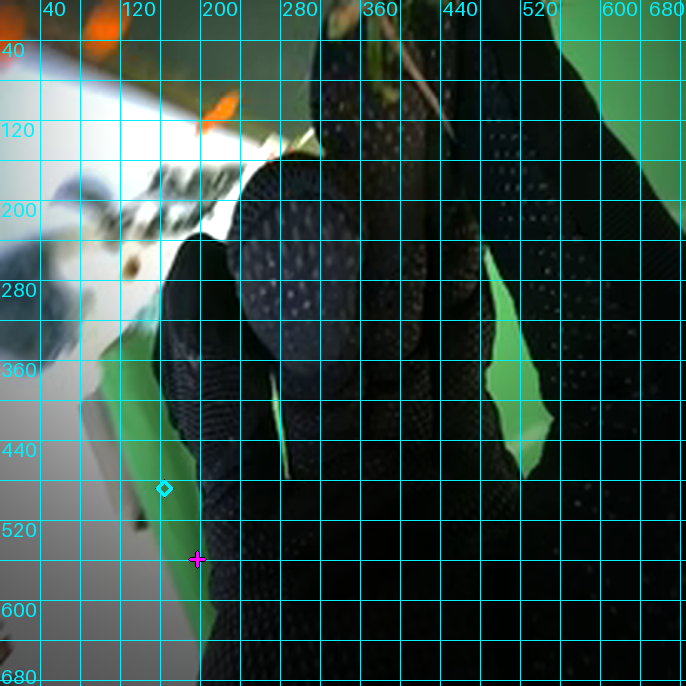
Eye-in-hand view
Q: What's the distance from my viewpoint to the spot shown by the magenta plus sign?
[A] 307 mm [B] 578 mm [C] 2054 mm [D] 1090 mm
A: [D] 1090 mm
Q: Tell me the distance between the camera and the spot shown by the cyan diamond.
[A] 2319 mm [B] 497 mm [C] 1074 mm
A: [C] 1074 mm
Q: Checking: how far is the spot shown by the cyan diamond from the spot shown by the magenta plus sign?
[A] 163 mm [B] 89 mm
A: [A] 163 mm
